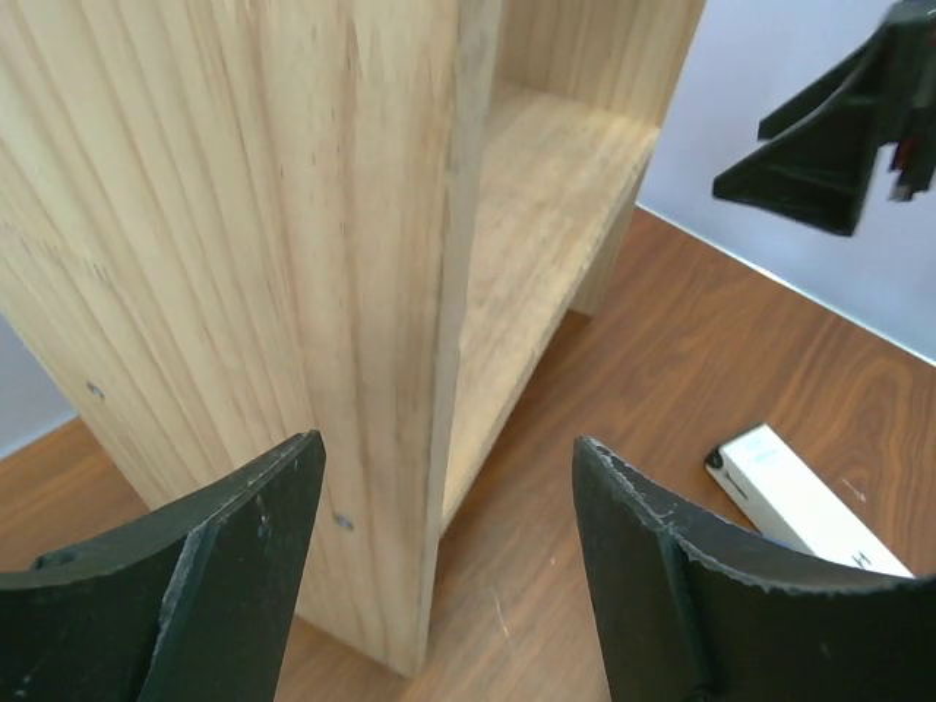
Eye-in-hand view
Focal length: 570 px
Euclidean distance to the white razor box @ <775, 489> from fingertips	16 inches
